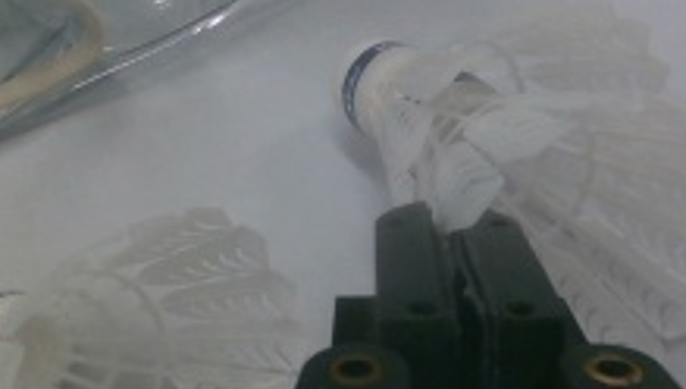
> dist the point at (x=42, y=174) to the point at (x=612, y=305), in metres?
0.171m
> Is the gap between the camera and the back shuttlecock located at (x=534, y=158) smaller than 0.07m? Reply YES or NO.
NO
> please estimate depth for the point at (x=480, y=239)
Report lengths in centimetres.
9.5cm
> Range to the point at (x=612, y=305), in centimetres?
11.9cm
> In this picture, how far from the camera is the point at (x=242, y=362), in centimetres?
14.6cm
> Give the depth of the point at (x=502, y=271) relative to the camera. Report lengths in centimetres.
8.5cm
